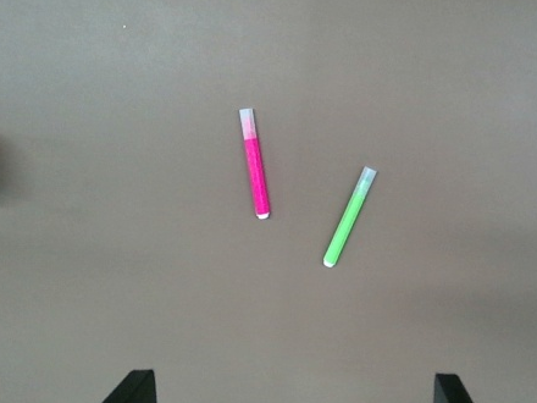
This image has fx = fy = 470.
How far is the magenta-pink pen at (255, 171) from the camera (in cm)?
56.0
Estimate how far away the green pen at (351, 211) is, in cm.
58.9
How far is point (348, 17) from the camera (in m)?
0.536
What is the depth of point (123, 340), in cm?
63.0
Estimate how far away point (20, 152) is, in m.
0.580
